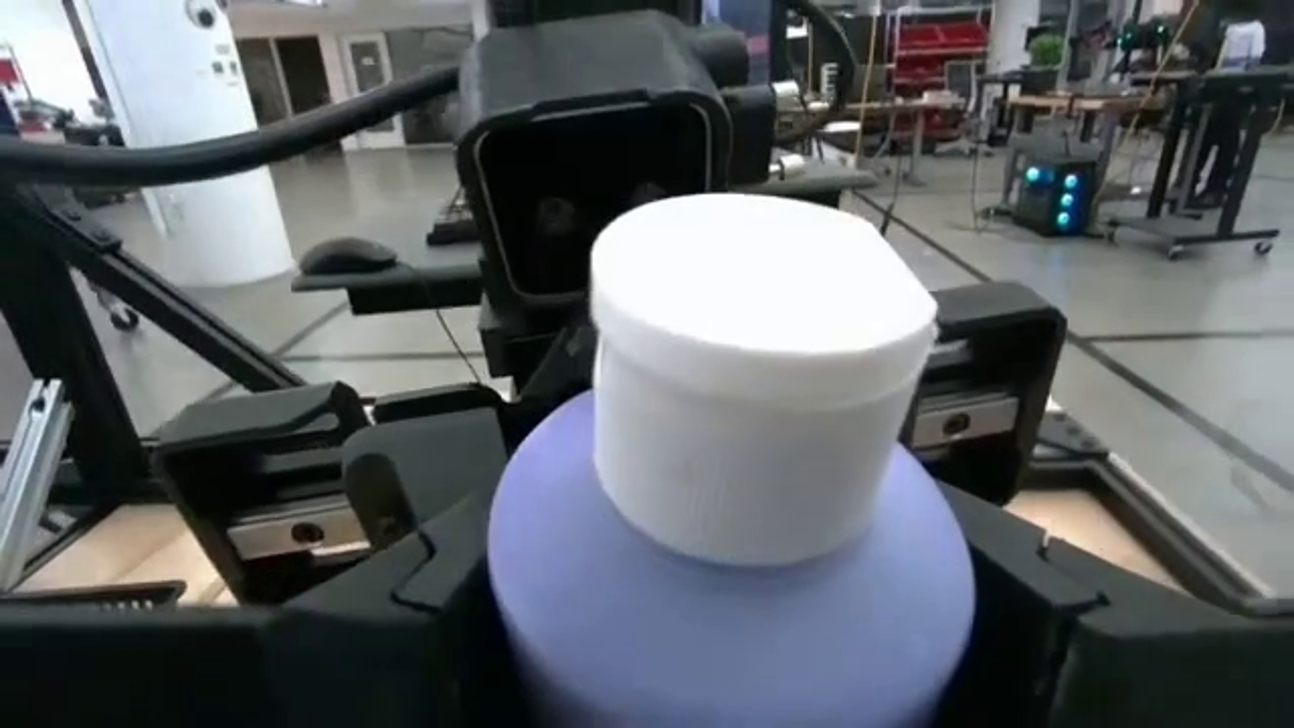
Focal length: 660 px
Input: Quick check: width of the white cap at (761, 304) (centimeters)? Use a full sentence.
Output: The white cap at (761, 304) is approximately 2.7 cm in width.
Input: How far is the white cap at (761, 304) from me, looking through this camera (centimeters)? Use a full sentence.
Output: Relative to the camera, the white cap at (761, 304) sits at a depth of 5.2 cm.
